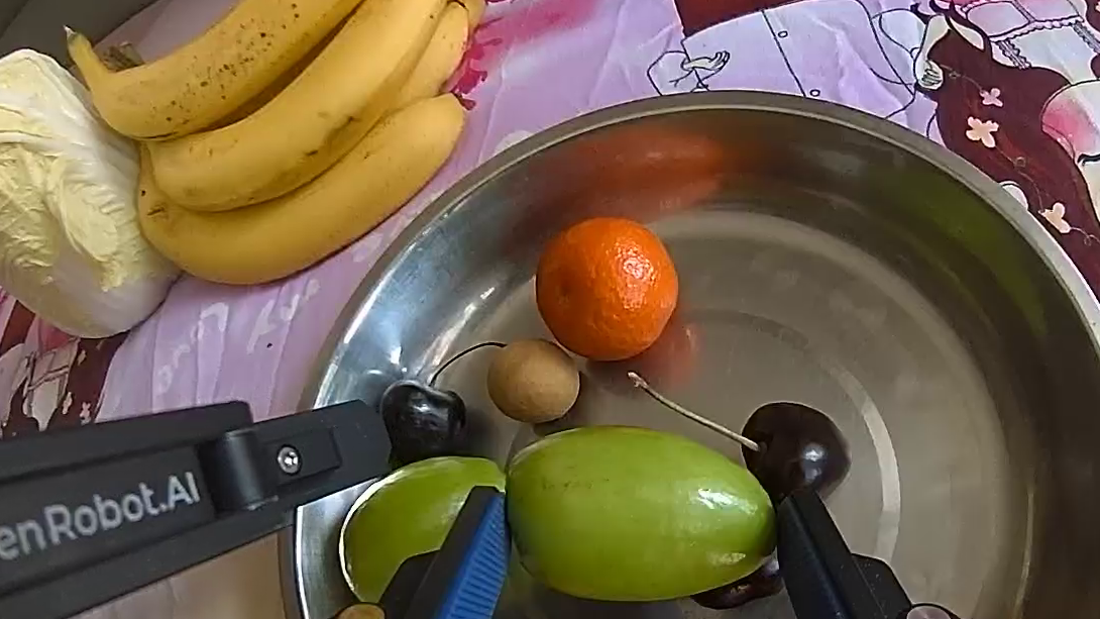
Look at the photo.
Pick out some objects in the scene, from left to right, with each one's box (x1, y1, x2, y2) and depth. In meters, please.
yellow banana bunch: [138, 94, 465, 285], 0.232 m
brown longan: [486, 339, 580, 424], 0.171 m
dark cherry: [692, 553, 783, 610], 0.137 m
dark cherry: [742, 402, 850, 503], 0.143 m

